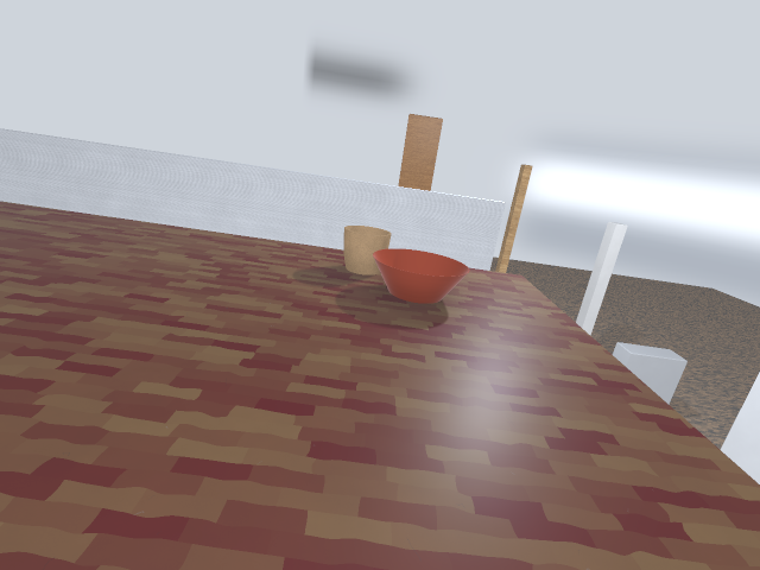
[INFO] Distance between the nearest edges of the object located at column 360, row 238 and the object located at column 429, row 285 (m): 0.015
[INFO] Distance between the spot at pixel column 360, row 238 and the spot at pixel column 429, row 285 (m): 0.169
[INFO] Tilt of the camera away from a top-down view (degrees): 72
